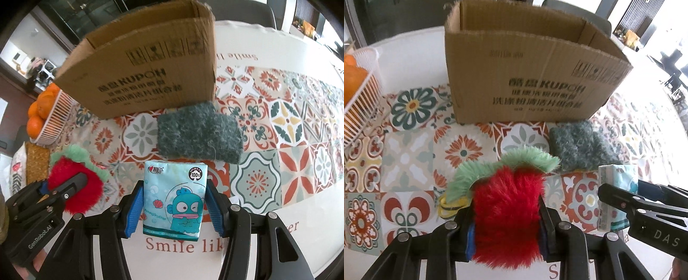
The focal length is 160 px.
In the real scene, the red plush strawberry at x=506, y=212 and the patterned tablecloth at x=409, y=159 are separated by 0.196 m, point to point.
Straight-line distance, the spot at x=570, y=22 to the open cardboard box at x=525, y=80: 0.185 m.
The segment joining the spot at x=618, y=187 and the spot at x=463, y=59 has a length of 0.197 m.
